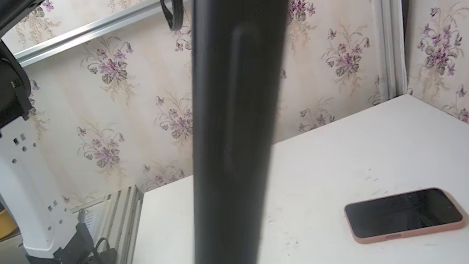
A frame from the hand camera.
What's the actual width across the pink case? Round it. Tell me briefly.
It measures about 7 cm.
